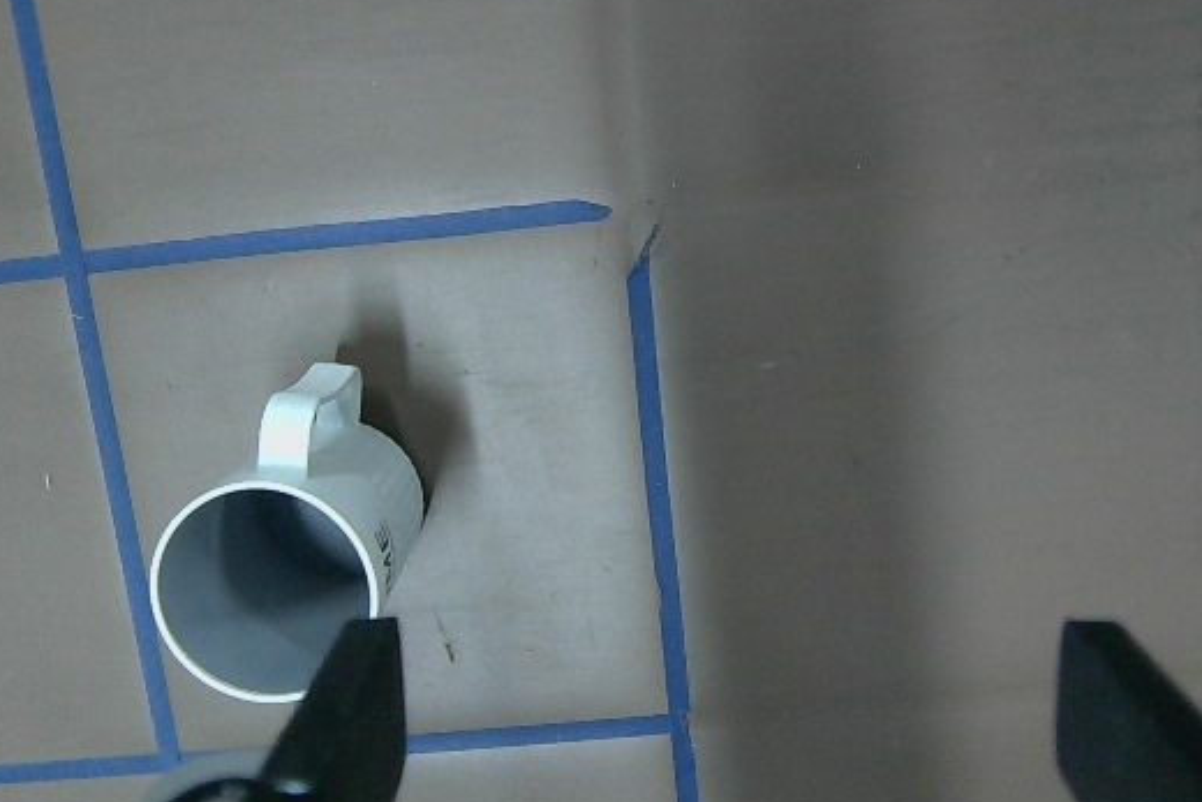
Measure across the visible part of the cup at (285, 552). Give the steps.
True size ≈ 11.5 cm
Endpoints: (190, 669), (382, 435)
Apparent size = sqrt((382 - 190)^2 + (669 - 435)^2) = 303 px
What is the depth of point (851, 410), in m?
0.464
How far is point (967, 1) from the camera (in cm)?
43.0
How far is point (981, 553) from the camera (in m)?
0.476
